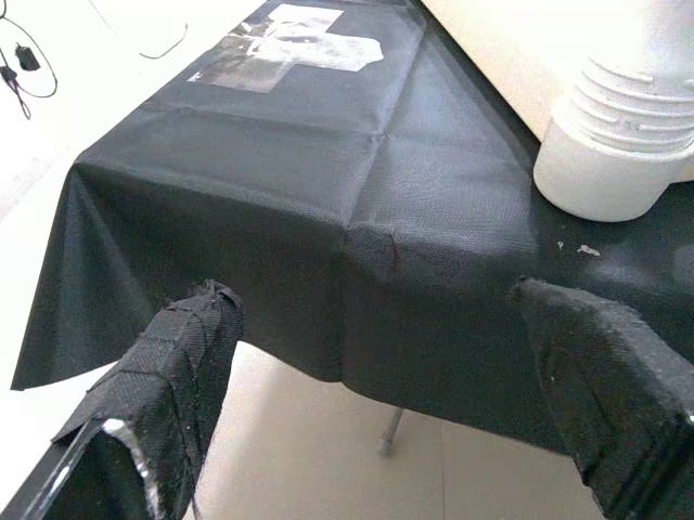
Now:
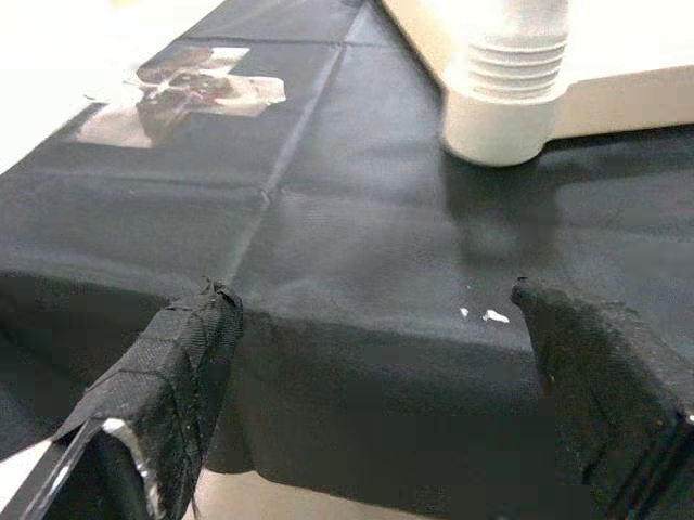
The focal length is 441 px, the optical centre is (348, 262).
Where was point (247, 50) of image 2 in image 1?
[341, 12]
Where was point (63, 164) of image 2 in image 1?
[189, 99]
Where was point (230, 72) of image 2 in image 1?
[328, 30]
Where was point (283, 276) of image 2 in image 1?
[397, 206]
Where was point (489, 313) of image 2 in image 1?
[585, 250]
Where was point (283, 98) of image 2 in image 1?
[380, 57]
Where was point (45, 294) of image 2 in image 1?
[184, 205]
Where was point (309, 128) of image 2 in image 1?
[408, 85]
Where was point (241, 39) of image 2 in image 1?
[334, 1]
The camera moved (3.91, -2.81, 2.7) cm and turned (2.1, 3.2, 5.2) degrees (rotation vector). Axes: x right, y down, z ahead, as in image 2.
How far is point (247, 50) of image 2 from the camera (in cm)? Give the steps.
In image 1: (341, 12)
Lens distortion: small
Corrected for the turn = (341, 12) rotated by (-2.1, -3.2, -5.2) degrees = (295, 35)
Shift in x = 295 - 247 = 48 px
Pixels from centre = 295 - 348 = -53 px
Depth = (focal length * move right - pixels from centre * move ahead) / shift = (441 * 3.91 - (-53) * 2.7) / 48 = (1724.31 - (-143.1)) / 48 = 1867.41 / 48 = 38.9 cm
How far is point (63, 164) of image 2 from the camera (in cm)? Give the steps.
In image 1: (189, 99)
Lens distortion: small
Corrected for the turn = (189, 99) rotated by (-2.1, -3.2, -5.2) degrees = (149, 130)
Shift in x = 149 - 63 = 86 px
Pixels from centre = 149 - 348 = -199 px
Depth = (focal length * move right - pixels from centre * move ahead) / shift = (441 * 3.91 - (-199) * 2.7) / 86 = (1724.31 - (-537.3)) / 86 = 2261.61 / 86 = 26.3 cm
